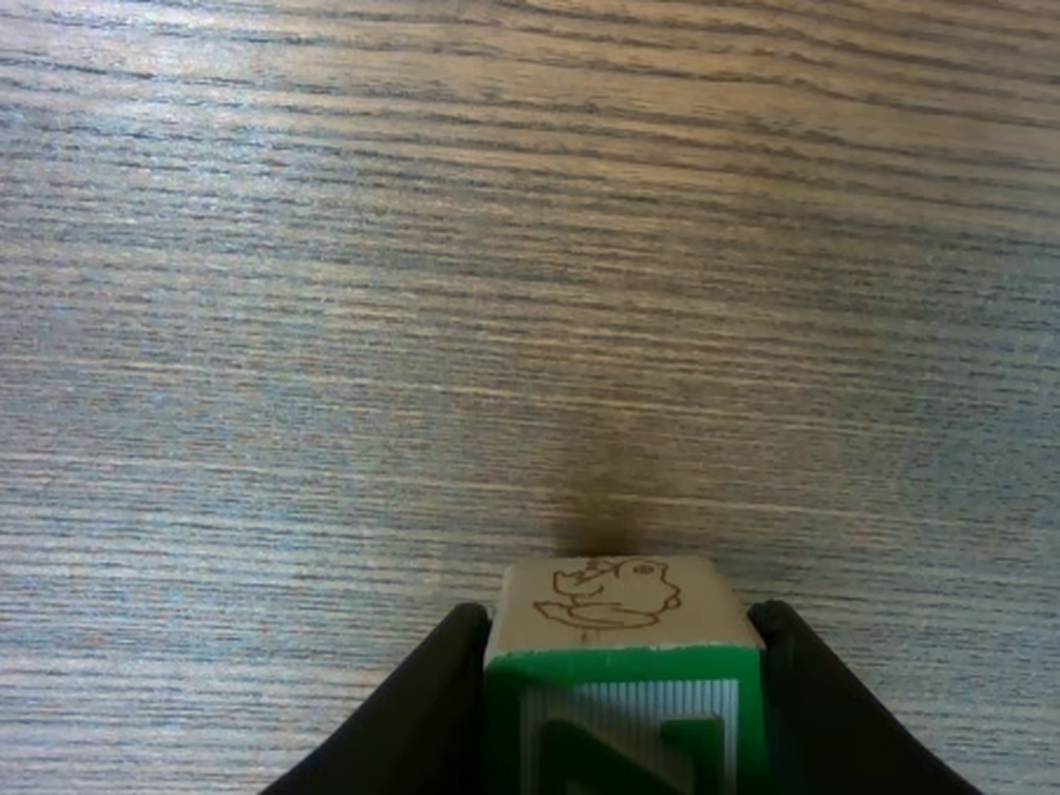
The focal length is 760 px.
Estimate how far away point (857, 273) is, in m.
0.110
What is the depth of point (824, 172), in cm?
10.6
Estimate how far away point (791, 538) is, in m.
0.120
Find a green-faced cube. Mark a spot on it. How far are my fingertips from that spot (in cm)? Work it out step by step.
Where the fingertips would meet: at (618, 644), depth ≈ 9.5 cm
Green-faced cube: at (620, 662), depth ≈ 7.8 cm
Forward = object depth - fingertip depth = 7.8 - 9.5 = -1.7 cm
Right of the fingertips ≈ 0.0 cm
Down from the fingertips ≈ -0.4 cm
Total distance = sqrt(forward^2 + right^2 + down^2) = sqrt((-1.7)^2 + 0.0^2 + (-0.4)^2) = 1.7 cm
